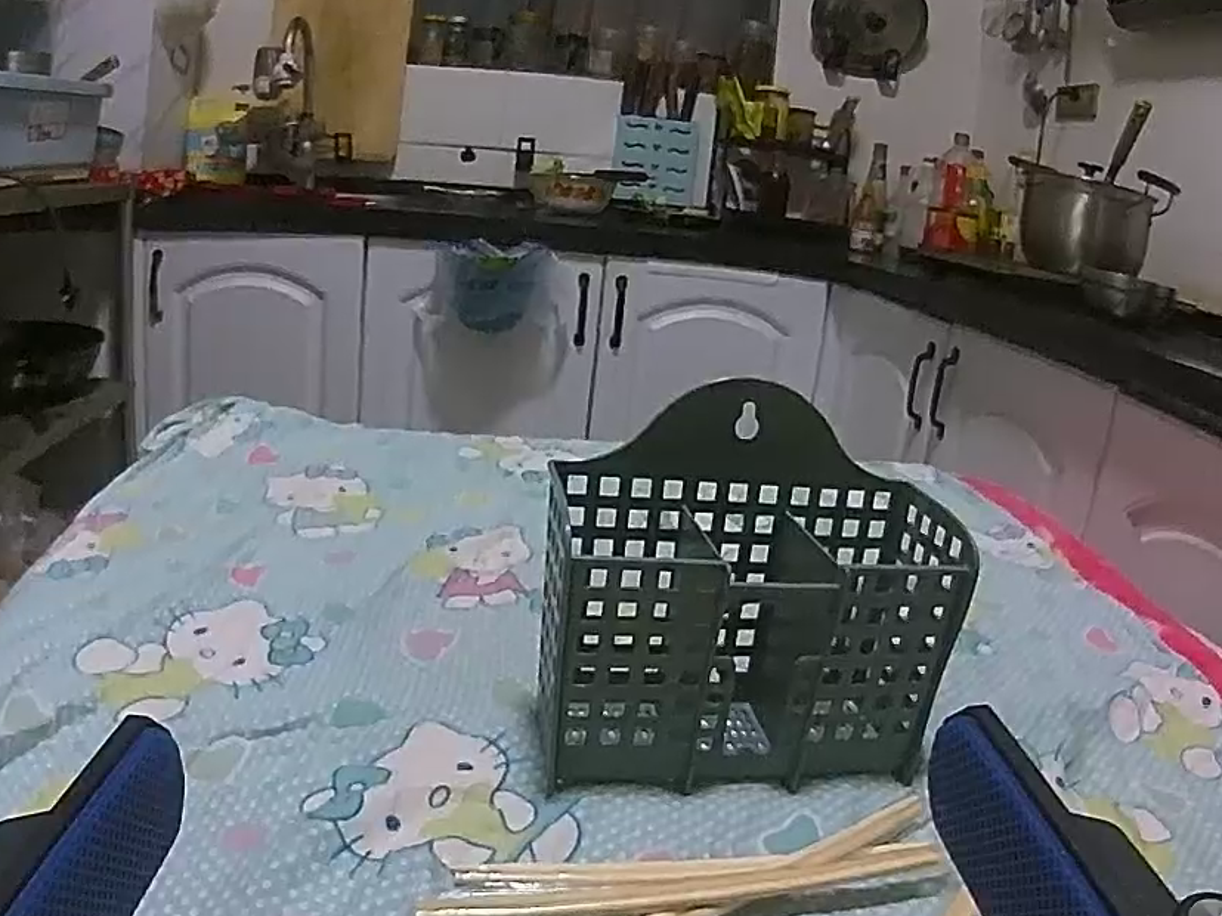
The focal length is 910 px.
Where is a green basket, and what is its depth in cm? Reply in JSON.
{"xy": [825, 599], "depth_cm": 34.7}
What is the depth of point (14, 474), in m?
1.121
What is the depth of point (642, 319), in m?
1.561
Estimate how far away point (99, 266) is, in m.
1.447
